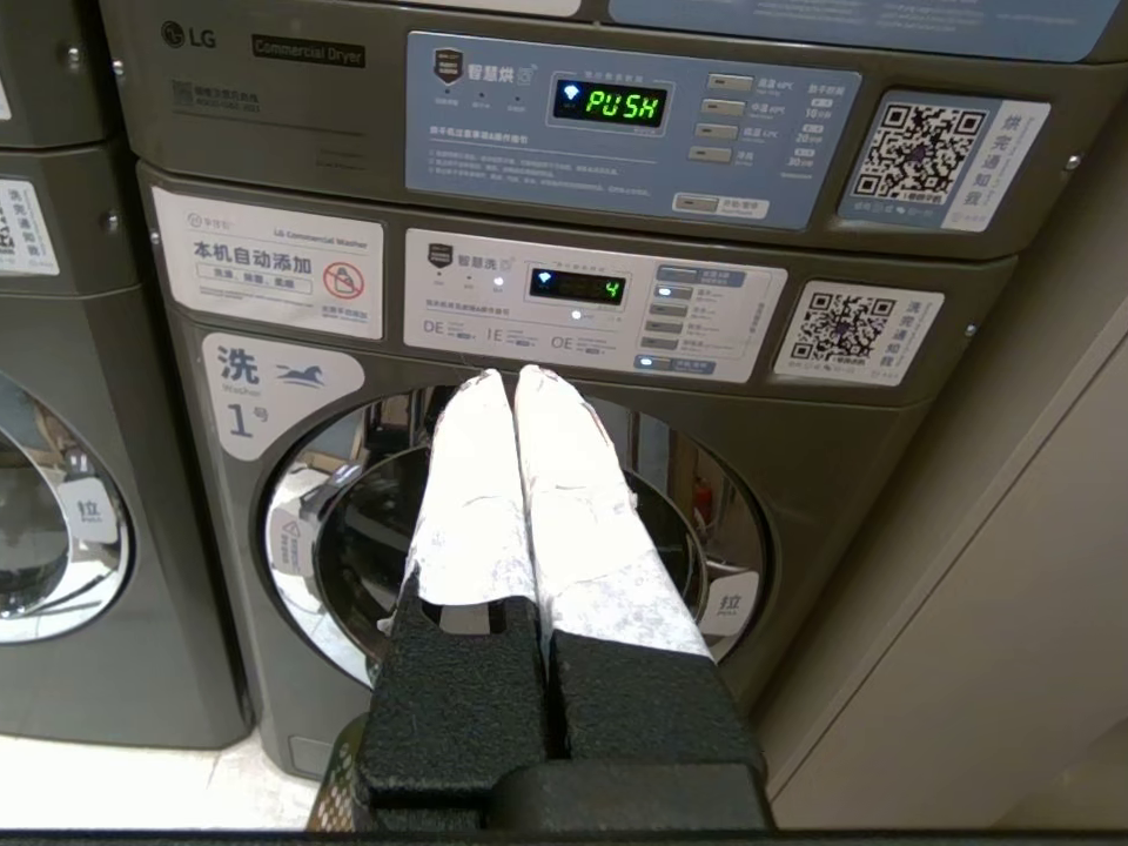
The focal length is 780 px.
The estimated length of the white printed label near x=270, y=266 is 7.2 inches.
